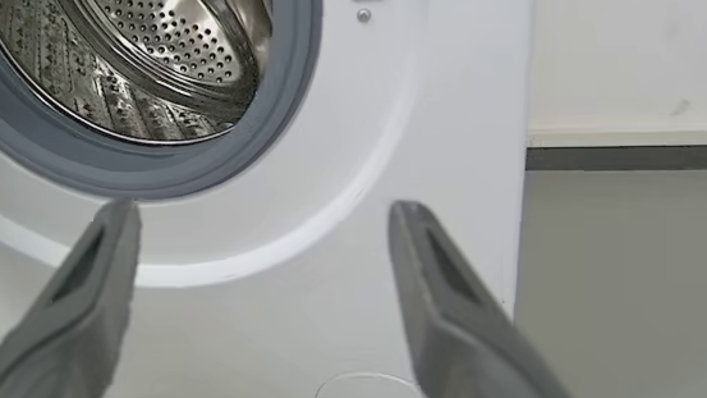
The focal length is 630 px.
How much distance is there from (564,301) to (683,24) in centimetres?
44.3

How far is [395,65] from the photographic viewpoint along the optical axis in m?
0.430

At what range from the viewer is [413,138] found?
440 millimetres

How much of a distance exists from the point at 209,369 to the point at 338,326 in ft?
0.487

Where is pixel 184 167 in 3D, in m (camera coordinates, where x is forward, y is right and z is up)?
(0.499, -0.138, 0.026)

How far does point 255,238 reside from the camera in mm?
524

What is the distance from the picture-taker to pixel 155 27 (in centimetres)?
82.8

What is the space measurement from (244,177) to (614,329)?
1.749 ft

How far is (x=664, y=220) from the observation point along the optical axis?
0.986 metres

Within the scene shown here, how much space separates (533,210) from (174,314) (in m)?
0.643

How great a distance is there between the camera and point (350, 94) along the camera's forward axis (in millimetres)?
448

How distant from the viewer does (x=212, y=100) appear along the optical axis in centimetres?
85.2

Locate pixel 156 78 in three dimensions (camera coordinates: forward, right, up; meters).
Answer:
(0.843, -0.275, 0.168)

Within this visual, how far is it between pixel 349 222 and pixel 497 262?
0.113 meters

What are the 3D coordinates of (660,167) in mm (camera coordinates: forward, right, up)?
(1094, 483, 52)

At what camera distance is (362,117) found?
455 mm

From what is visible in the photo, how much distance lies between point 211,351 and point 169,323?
49 millimetres

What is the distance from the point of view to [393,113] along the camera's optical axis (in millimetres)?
446
